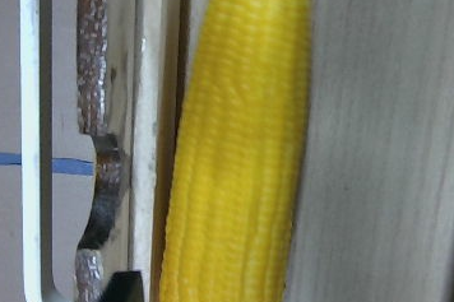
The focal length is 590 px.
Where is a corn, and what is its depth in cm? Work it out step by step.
Pixel: (240, 142)
Endpoints: (180, 122), (303, 140)
Size in pixels = √((303 − 180)² + (140 − 122)²) = 124 px
Real size ≈ 4.1 cm
Distance = focal length × real size / size in pixels = 590 × 4.1 / 124 = 19.5 cm
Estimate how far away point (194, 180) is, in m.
0.185
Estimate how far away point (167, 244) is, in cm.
19.2
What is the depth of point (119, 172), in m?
0.175
